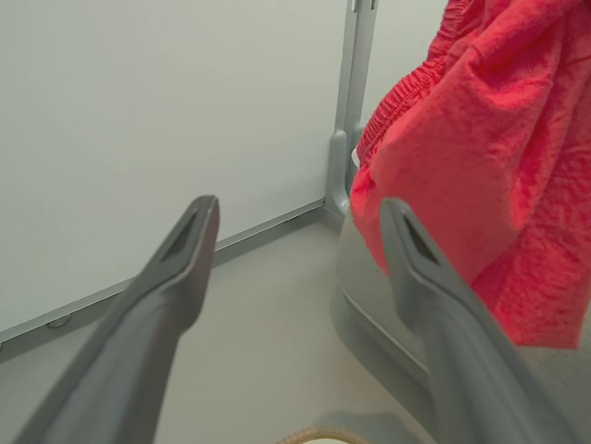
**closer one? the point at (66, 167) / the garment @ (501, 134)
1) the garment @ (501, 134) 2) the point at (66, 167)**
1)

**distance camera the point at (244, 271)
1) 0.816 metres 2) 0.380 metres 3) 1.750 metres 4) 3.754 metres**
1)

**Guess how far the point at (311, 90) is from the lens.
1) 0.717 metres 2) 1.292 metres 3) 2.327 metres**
1)

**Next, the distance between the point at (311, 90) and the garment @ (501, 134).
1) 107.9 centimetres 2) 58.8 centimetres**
2)

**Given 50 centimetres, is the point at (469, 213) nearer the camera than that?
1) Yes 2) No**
1)

